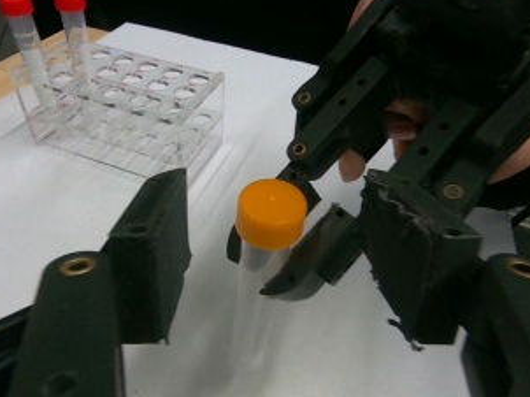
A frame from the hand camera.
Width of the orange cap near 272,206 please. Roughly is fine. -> 20 millimetres.
